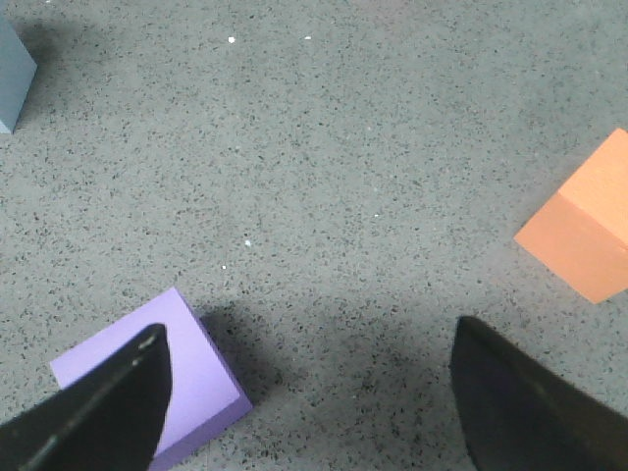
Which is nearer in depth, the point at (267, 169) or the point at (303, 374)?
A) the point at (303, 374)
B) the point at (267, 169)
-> A
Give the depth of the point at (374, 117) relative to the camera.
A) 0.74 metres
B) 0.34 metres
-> B
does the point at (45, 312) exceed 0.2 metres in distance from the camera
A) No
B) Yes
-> B
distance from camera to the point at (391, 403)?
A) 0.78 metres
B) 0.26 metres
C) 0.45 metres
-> B
